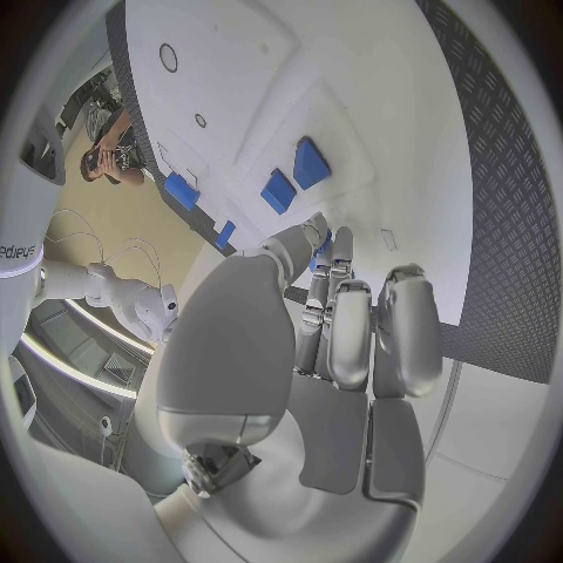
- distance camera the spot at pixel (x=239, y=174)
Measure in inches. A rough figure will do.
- About 6 in.
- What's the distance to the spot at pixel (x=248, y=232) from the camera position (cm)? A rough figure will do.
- About 23 cm.
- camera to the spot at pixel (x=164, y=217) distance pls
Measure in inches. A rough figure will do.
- About 78 in.
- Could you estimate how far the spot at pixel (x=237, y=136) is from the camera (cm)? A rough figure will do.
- About 10 cm.
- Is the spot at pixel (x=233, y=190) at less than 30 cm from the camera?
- Yes.
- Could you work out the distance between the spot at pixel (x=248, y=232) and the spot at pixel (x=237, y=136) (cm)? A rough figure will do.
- About 14 cm.
